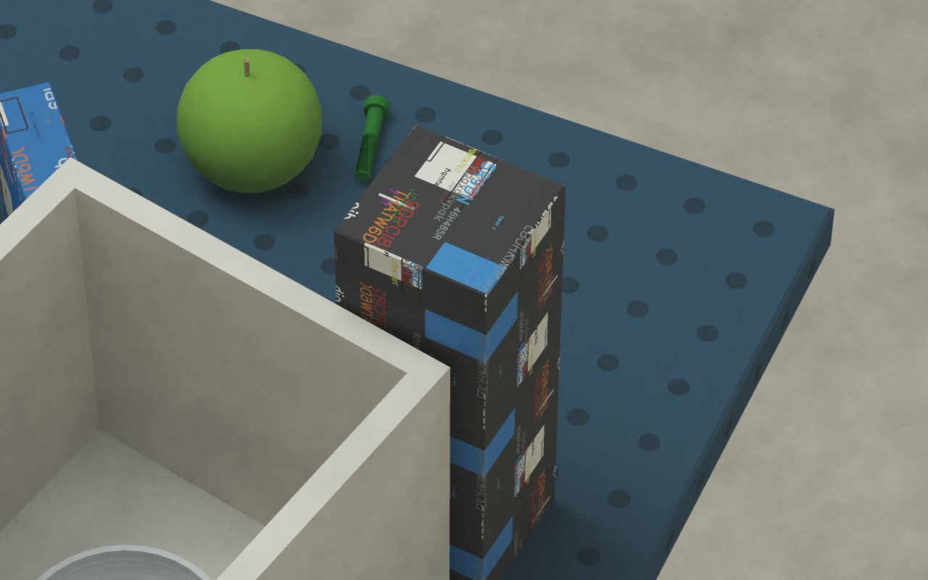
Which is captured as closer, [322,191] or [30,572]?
[30,572]

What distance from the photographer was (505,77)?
3141mm

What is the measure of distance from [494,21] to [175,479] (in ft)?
4.425

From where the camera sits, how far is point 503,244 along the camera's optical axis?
168.3 centimetres

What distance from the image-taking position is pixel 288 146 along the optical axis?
6.391 ft

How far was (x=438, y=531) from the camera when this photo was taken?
5.822 ft

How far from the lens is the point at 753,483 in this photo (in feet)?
9.490

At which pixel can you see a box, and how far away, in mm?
[476,311], 1677 mm

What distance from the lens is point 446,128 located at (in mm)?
2014

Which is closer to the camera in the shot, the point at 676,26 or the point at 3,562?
the point at 3,562

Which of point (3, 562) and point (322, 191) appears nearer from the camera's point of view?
point (3, 562)

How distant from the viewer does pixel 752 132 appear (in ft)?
10.190

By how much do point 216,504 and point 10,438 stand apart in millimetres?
103

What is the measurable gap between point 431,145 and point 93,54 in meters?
0.373

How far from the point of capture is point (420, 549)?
5.793 feet

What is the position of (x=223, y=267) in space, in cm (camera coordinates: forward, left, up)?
(173.3, 10.1, 0.9)

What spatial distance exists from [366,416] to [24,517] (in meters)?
0.202

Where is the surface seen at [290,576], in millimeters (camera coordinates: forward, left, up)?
(1657, 70, -115)
